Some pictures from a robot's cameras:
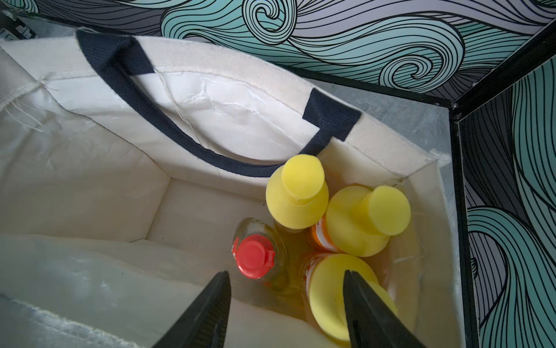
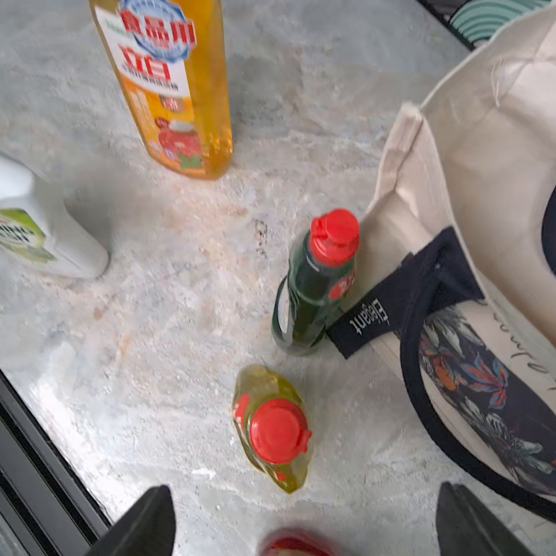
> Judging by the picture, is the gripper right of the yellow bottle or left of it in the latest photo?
Right
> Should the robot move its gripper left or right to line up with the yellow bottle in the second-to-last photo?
Right
